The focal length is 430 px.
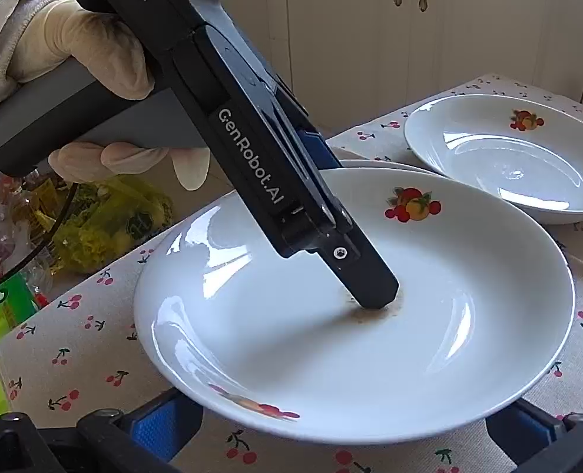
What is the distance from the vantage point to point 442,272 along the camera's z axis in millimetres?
175

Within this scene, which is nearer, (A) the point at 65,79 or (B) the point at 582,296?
(A) the point at 65,79

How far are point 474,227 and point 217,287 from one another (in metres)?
0.11

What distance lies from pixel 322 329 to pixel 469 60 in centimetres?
76.1

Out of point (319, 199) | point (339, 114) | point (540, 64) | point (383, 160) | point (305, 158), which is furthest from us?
point (339, 114)

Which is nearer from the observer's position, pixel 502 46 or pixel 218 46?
pixel 218 46

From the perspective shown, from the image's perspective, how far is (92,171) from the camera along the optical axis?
0.19 m

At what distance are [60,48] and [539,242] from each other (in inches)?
8.48

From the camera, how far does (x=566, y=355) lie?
0.18m

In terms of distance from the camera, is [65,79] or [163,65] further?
[65,79]

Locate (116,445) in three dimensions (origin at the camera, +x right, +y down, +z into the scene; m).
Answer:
(-0.035, 0.039, 0.074)

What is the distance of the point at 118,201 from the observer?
1.08 meters

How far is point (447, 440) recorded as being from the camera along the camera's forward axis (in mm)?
159

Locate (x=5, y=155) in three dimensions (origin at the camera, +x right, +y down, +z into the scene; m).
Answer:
(-0.146, -0.045, 0.186)

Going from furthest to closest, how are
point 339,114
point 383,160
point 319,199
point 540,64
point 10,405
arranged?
point 339,114 → point 540,64 → point 383,160 → point 10,405 → point 319,199

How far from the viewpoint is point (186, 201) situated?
4.295 feet

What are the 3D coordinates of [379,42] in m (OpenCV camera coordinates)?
(0.179, -0.428, 0.877)

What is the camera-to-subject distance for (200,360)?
135mm

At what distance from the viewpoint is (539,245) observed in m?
0.15

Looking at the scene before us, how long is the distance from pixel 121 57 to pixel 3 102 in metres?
0.08

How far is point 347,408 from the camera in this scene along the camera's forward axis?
12.7cm

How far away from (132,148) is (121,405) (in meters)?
0.12

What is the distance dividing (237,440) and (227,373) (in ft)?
0.18
